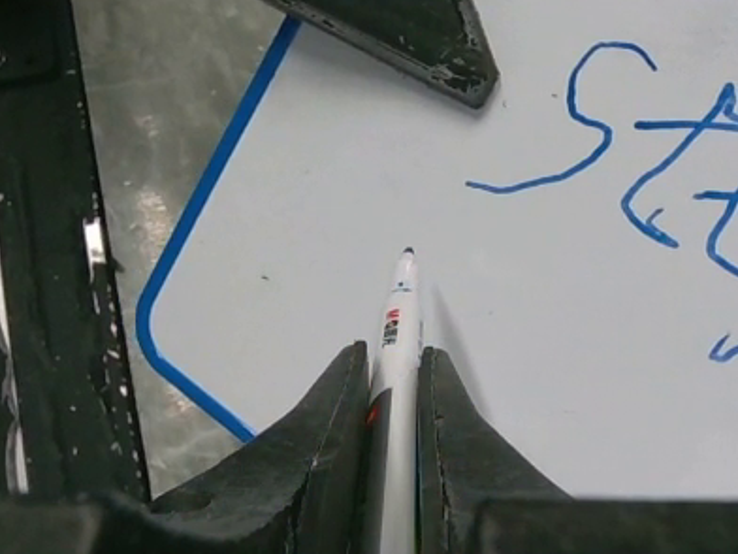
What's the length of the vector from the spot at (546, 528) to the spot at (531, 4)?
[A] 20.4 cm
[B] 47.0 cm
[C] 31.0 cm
A
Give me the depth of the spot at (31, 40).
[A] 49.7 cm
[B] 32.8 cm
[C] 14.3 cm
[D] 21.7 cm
A
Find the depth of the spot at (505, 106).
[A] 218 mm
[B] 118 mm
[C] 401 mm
A
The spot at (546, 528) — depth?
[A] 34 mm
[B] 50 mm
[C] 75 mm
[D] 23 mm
A
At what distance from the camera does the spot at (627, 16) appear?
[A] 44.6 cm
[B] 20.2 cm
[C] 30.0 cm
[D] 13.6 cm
B
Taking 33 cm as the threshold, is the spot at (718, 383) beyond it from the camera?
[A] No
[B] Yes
A
